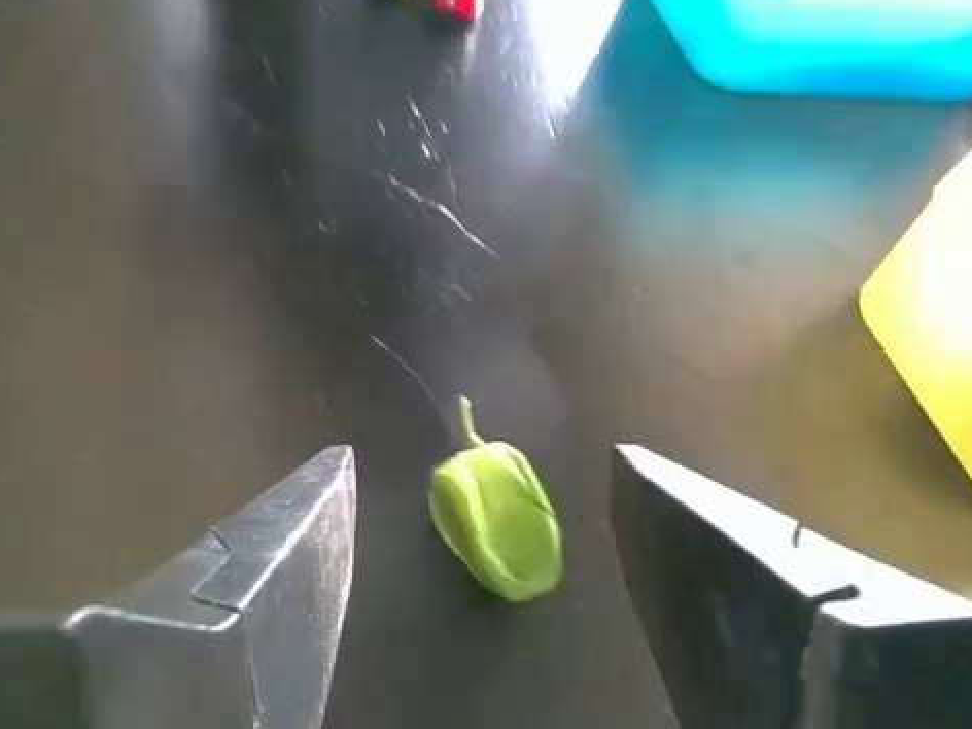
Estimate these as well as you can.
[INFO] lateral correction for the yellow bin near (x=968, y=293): right
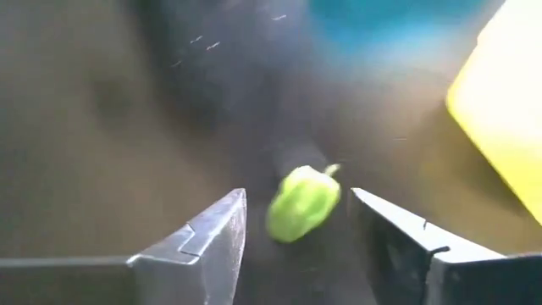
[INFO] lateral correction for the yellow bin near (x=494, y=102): right
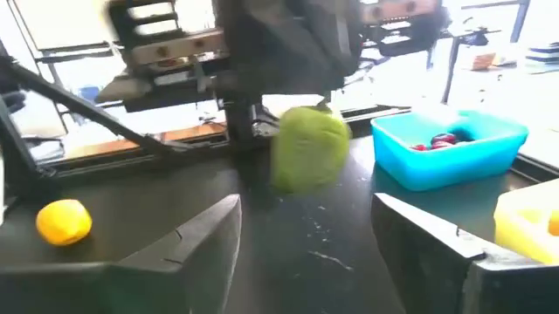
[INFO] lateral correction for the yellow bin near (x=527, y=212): right
